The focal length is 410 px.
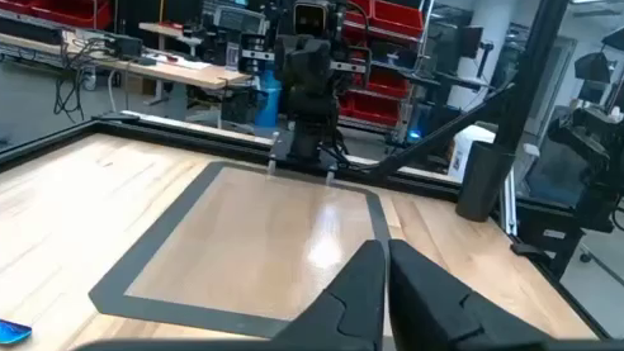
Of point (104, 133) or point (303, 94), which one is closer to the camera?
point (303, 94)

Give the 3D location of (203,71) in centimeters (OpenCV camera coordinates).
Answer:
(-54.5, -52.7, 216.3)

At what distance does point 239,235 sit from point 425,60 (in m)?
4.25

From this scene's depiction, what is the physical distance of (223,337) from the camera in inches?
13.22

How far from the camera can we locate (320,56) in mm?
538

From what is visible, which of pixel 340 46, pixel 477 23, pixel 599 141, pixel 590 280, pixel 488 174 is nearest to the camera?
pixel 340 46

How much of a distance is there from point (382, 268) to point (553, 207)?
2.787 ft

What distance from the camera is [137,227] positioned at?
1.560ft

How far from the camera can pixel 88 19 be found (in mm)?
4065

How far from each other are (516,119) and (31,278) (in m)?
0.73

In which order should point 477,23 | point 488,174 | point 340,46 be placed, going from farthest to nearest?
1. point 477,23
2. point 488,174
3. point 340,46

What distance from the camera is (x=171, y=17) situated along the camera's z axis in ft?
13.91

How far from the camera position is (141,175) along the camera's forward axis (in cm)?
61.8

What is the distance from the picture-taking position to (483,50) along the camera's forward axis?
421.8cm

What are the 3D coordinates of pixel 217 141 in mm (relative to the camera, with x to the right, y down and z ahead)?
(-179, -65, 811)

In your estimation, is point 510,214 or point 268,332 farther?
point 510,214

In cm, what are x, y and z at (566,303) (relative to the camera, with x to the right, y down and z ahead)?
(32.0, 16.1, 48.2)

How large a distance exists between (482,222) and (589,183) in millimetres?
265

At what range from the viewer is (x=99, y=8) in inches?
159.52

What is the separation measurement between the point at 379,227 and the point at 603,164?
1.620ft

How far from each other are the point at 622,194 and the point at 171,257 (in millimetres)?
808

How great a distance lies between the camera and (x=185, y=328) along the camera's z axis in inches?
13.32

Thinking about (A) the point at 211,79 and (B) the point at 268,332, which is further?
(A) the point at 211,79
